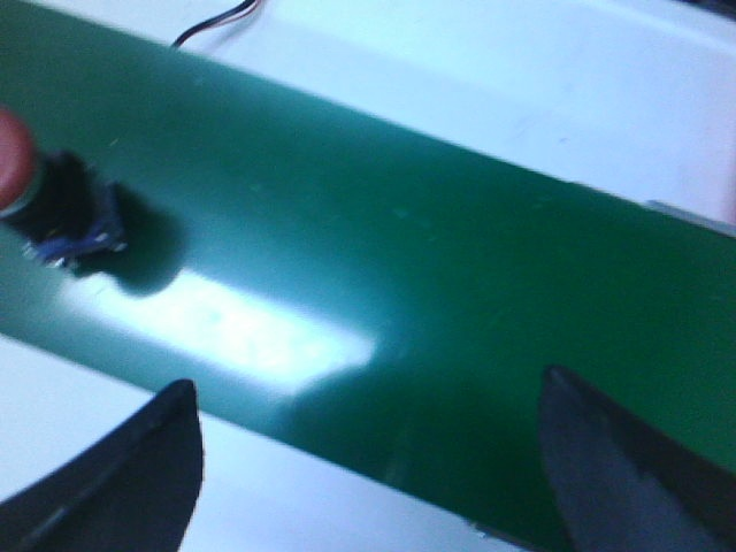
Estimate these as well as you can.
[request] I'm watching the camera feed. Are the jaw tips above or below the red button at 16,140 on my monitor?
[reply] below
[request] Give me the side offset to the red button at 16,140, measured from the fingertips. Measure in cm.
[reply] left: 11.0 cm
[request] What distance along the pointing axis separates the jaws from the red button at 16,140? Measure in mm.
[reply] 78 mm
